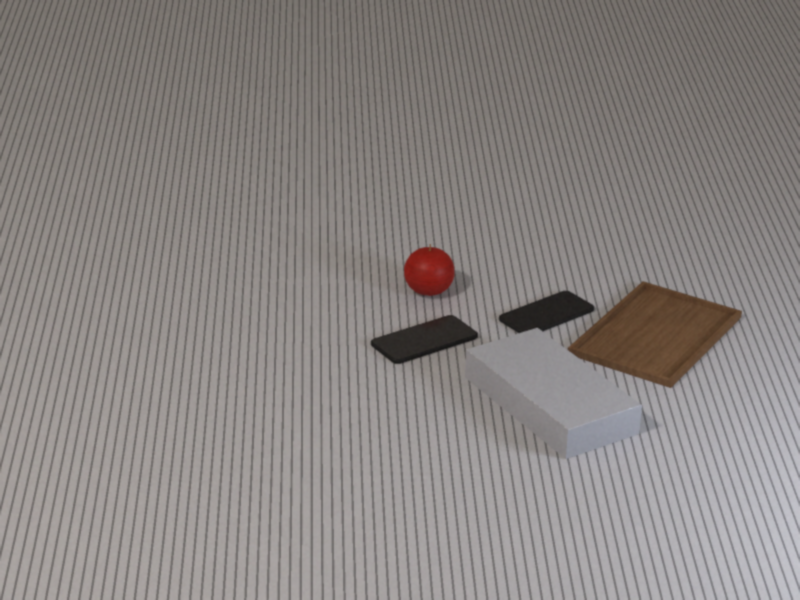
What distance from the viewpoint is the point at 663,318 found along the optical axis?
2.938 metres

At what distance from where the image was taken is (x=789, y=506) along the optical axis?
8.273 ft

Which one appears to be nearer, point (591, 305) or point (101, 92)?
point (591, 305)

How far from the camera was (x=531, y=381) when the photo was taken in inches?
105.78

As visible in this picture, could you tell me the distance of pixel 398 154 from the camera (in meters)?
3.435

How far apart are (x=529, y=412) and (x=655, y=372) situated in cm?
24.3

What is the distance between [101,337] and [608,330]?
0.742 metres

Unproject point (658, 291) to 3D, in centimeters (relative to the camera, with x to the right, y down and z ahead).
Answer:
(39.5, -1.3, 300.7)

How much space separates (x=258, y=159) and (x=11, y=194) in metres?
0.429

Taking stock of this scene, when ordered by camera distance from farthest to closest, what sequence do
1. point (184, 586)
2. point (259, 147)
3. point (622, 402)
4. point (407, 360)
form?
point (259, 147) → point (407, 360) → point (622, 402) → point (184, 586)

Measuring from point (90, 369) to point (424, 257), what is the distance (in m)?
0.530

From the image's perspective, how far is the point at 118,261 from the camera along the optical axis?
3064mm

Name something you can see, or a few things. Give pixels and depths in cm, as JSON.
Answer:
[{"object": "tray", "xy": [655, 334], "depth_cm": 289.6}]

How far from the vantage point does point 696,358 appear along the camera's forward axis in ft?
9.279

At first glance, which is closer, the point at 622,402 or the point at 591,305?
the point at 622,402

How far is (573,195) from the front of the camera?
3307mm

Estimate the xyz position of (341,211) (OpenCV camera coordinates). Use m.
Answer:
(-0.096, -0.145, 3.235)

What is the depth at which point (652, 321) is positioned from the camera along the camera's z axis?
293.0cm
